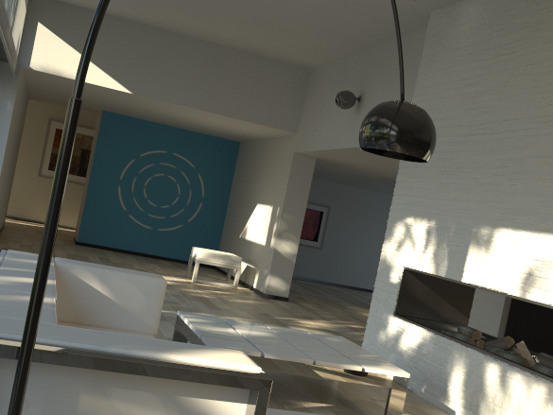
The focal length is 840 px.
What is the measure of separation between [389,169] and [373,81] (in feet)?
7.08

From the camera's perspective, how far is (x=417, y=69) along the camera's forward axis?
25.0 ft

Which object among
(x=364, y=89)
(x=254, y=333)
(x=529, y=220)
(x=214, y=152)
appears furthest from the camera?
(x=214, y=152)

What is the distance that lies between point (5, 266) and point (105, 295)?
0.72m

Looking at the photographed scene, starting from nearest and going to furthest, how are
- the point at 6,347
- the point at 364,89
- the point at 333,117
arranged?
1. the point at 6,347
2. the point at 364,89
3. the point at 333,117

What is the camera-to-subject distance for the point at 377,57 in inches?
343

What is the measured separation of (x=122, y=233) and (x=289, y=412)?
441 inches

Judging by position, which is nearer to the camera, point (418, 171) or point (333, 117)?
point (418, 171)

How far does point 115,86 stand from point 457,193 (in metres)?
5.65

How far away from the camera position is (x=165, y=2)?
9069 millimetres

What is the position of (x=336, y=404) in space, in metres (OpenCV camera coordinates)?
(0.37, 1.22, 5.14)

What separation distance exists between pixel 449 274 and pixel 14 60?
19.6ft

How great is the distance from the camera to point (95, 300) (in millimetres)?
4100

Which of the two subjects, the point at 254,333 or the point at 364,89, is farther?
the point at 364,89

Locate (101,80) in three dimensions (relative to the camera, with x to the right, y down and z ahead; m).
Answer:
(-2.09, -1.52, 10.42)

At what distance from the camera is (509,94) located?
18.3 ft

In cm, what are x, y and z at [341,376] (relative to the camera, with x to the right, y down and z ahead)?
(38, 98, 480)

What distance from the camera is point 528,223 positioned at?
16.5ft

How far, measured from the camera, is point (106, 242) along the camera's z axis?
45.6 ft

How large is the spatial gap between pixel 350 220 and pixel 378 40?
7756 millimetres

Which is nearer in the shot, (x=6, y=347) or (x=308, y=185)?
(x=6, y=347)

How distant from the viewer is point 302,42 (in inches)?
374

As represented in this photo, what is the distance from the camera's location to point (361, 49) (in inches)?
363
